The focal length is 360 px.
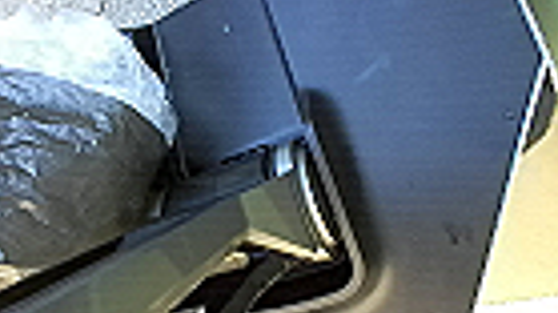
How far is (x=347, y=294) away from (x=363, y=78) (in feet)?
0.728

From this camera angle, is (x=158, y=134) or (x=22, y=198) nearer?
(x=22, y=198)

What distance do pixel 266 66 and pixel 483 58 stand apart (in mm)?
233

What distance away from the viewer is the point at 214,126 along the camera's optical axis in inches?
19.10

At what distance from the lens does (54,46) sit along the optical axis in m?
0.337

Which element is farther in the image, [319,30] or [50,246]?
[319,30]

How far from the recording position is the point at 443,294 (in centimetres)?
35.3

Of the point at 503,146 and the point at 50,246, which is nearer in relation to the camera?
the point at 50,246

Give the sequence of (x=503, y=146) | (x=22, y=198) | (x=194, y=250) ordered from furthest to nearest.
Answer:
(x=503, y=146) > (x=22, y=198) > (x=194, y=250)

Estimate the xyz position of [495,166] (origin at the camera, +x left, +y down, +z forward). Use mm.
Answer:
(-202, 10, 344)

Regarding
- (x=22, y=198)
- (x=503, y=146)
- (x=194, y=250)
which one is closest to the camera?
(x=194, y=250)

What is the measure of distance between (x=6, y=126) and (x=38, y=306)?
240 mm

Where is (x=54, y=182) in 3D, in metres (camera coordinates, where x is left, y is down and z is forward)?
(0.180, 0.021, 0.284)

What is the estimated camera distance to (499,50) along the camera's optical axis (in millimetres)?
344

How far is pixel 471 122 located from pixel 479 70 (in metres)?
0.050

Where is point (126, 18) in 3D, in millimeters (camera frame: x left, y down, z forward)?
(348, -317, 824)

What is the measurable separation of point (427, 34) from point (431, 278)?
241mm

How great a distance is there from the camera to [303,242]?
30.5 cm

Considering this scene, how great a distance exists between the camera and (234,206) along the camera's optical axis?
0.810 ft

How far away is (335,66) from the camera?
1.279 feet

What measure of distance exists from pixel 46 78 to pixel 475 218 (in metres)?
0.419

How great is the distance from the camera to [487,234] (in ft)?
1.131

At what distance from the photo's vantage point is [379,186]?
0.370 metres
